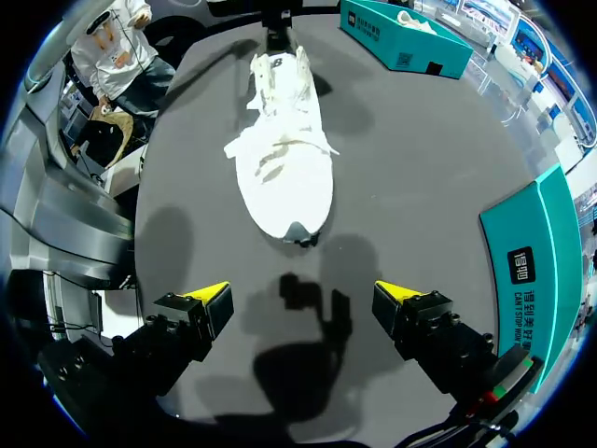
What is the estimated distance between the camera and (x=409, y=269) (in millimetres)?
233

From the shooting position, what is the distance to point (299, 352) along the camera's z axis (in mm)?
209

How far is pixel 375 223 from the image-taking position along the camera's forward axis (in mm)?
256

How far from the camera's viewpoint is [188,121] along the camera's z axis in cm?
34.9

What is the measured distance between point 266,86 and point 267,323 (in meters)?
0.281

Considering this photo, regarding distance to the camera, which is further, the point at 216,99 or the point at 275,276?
the point at 216,99

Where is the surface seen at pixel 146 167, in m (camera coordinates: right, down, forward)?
(-0.336, -0.102, 0.321)

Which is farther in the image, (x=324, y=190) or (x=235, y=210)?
(x=235, y=210)

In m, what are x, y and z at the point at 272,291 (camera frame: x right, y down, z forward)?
(-0.038, 0.098, 0.237)

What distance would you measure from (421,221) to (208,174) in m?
0.341

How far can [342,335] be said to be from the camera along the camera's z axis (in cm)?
21.3

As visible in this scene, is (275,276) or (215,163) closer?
(275,276)

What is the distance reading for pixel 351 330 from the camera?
0.214 m

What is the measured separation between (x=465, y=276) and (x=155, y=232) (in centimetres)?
51.5

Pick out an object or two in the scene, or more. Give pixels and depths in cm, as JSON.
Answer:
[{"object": "sneaker", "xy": [284, 159], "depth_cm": 17.8}]

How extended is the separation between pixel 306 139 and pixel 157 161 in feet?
1.122

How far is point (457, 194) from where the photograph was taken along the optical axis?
0.852 feet

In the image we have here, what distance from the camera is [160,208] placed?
0.286m
